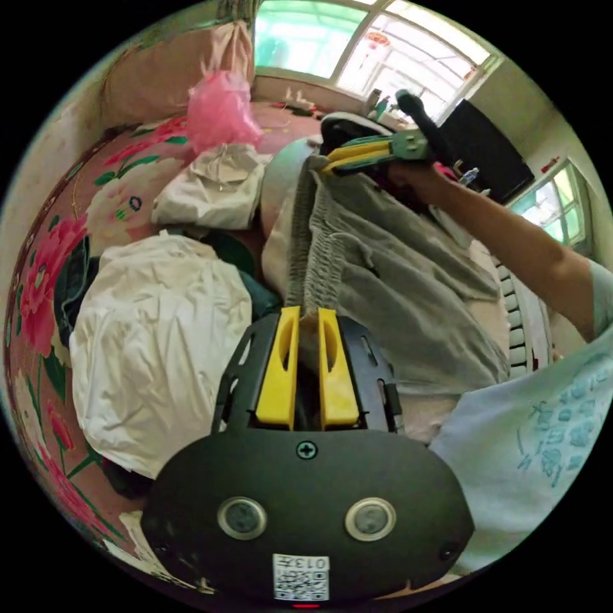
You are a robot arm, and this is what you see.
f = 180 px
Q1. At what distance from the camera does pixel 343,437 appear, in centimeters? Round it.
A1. It's roughly 5 centimeters from the lens.

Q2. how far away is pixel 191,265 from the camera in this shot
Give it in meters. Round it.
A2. It's 0.36 meters away.

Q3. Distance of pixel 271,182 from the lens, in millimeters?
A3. It's roughly 500 millimeters from the lens.

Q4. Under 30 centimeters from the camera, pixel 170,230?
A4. no

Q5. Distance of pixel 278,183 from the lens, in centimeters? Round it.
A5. 51 centimeters, roughly.

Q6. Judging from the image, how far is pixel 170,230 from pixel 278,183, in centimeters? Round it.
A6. Straight line: 39 centimeters.

